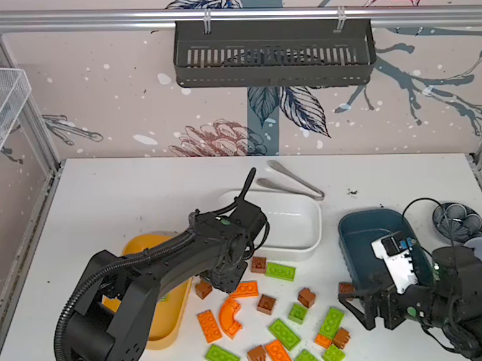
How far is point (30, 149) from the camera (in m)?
1.22
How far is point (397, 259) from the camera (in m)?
0.73
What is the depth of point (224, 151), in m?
1.28
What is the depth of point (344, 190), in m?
1.19
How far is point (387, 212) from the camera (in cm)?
105.1
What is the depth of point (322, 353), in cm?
88.9
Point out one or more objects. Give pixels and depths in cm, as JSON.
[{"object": "brown 2x2 lego on side", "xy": [305, 297], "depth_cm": 95.1}, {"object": "metal tongs", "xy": [286, 179], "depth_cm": 121.4}]
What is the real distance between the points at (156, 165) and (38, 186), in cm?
32.7
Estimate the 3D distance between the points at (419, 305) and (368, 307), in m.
0.08
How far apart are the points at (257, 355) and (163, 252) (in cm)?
37.9
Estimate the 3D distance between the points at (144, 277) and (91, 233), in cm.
61.8
